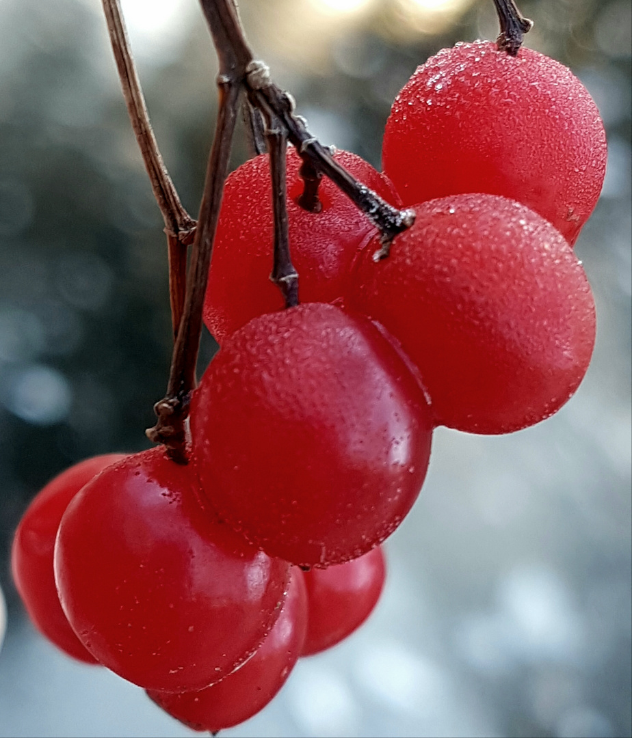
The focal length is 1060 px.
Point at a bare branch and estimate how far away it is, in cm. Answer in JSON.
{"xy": [196, 283], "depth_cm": 3.8}
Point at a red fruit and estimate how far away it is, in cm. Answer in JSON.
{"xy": [310, 434], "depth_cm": 3.6}
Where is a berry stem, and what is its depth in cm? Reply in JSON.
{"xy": [280, 214], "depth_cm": 3.8}
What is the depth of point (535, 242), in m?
0.04
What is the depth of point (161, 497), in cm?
4.2
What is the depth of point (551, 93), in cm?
4.4
